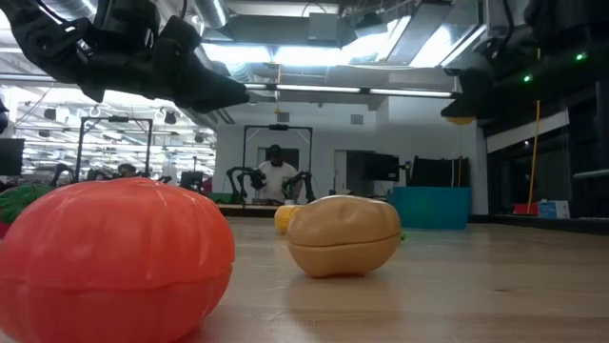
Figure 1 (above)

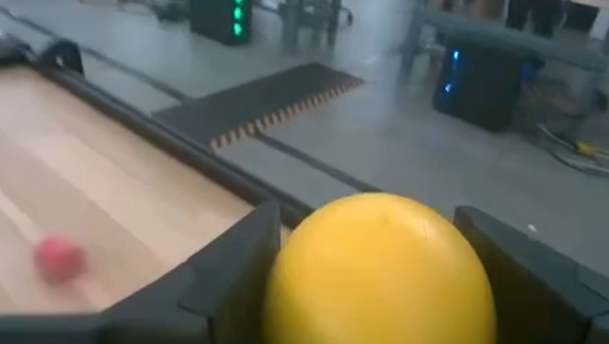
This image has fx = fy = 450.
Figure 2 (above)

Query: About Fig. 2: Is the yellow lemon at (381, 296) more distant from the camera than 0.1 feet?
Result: Yes.
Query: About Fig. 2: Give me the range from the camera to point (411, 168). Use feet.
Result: About 7.2 feet.
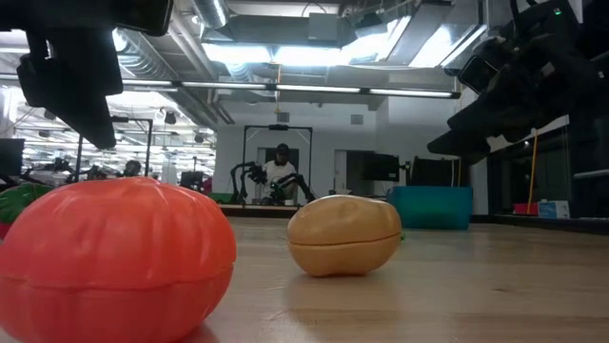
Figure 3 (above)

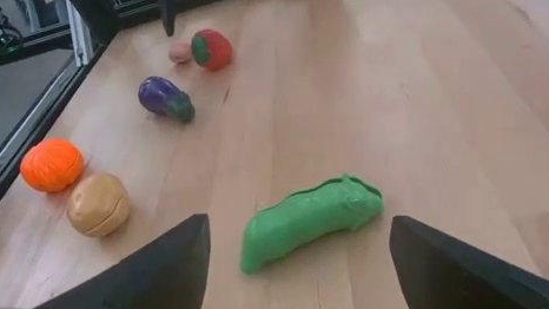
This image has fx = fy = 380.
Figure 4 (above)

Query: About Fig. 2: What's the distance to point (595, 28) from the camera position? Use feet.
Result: About 8.7 feet.
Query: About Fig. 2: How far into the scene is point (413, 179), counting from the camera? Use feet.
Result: About 6.9 feet.
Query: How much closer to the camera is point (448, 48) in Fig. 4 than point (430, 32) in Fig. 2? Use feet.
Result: 9.8 feet.
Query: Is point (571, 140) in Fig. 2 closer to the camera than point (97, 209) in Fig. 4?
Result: No.
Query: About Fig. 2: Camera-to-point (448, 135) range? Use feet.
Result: About 8.2 feet.
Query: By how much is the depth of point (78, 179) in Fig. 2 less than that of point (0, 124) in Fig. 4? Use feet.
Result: 6.8 feet.
